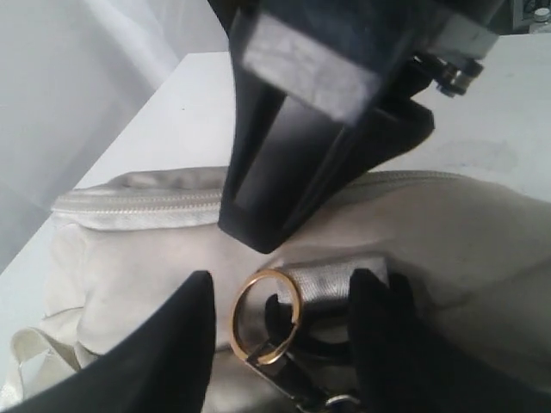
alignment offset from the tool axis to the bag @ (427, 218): right 0.046 meters, then up 0.016 meters
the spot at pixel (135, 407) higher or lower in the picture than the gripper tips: lower
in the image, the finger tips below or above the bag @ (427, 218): below
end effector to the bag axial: 0.019 meters
